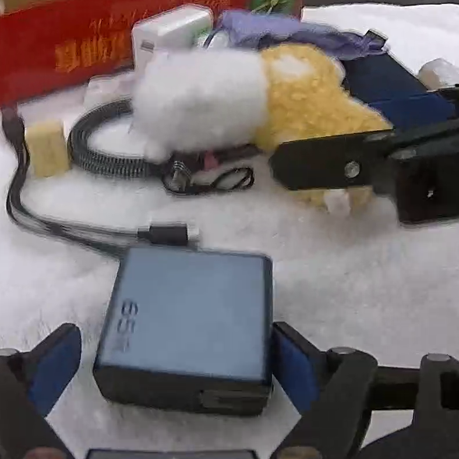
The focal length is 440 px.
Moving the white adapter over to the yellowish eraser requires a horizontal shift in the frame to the left.
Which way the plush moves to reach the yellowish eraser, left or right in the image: left.
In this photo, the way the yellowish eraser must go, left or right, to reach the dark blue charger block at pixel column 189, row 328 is right.
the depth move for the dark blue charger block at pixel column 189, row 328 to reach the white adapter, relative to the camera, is farther
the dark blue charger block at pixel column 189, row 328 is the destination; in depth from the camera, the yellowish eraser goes closer
